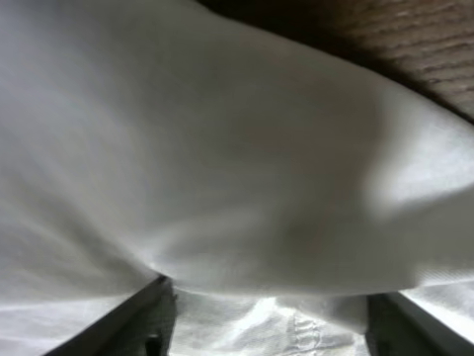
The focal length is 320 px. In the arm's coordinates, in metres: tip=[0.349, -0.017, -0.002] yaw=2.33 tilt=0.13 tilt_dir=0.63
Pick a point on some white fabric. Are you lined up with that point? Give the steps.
White fabric: at (183, 148)
Where the gripper would land: (268, 294)
Error right in the image ≈ -0.020 m
Error up in the image ≈ 0.046 m
Image right, in the arm's axes = (cos(yaw), sin(yaw)) = (cos(2.33), sin(2.33)) = (-0.688, 0.725)
Image up, in the arm's axes = (-sin(yaw), cos(yaw)) = (-0.725, -0.688)
Move = error right * image right + error up * image up = -0.020 * (-0.688, 0.725) + 0.046 * (-0.725, -0.688) = (-0.020, -0.046) m
New position = tip + move = (0.349, -0.017) + (-0.020, -0.046) = (0.329, -0.063) m
Length of the move = sqrt((-0.020)^2 + (-0.046)^2) = 0.050 m
Lined up (within 0.02 m)? 0.050 >= 0.02, so no
